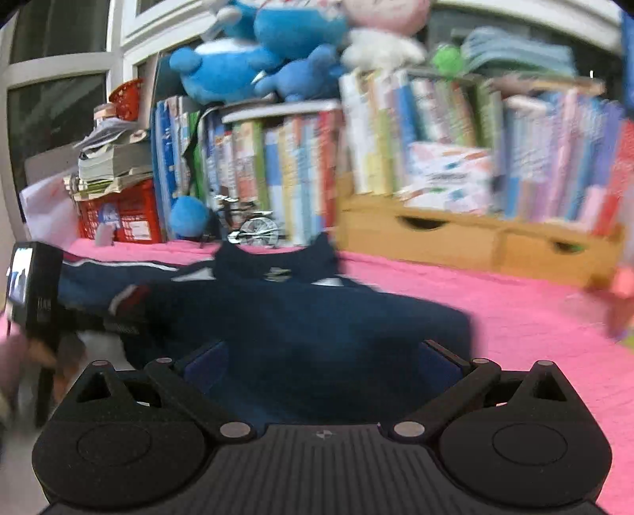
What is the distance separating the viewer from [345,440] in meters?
0.054

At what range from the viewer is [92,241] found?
0.571 meters

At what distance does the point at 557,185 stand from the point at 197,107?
2.013 ft

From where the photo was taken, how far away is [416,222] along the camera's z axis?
41.3 cm

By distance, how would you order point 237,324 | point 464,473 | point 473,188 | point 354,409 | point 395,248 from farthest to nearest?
point 395,248 → point 473,188 → point 237,324 → point 354,409 → point 464,473

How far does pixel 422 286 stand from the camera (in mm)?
379

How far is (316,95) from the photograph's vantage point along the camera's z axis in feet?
1.389

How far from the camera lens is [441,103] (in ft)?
1.251

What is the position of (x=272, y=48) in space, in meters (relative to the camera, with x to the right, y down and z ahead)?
(-0.086, -0.366, 0.388)

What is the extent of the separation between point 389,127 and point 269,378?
0.394 metres

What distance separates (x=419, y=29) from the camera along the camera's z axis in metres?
0.371

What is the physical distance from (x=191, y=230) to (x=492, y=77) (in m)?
0.569

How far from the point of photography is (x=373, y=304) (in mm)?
295

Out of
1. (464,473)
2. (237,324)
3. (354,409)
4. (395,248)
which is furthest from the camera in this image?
(395,248)

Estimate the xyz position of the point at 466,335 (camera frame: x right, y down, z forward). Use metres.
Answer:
(0.139, 0.062, 0.264)

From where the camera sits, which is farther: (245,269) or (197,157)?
(197,157)

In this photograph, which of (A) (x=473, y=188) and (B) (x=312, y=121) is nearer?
(A) (x=473, y=188)

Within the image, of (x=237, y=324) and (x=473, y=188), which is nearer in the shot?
(x=237, y=324)

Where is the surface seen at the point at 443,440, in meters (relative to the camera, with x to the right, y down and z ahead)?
(0.024, 0.035, 0.051)

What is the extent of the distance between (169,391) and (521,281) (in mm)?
448

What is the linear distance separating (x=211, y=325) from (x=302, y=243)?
285 millimetres

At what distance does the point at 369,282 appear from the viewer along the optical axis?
0.390 m

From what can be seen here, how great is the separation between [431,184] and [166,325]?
14.65 inches
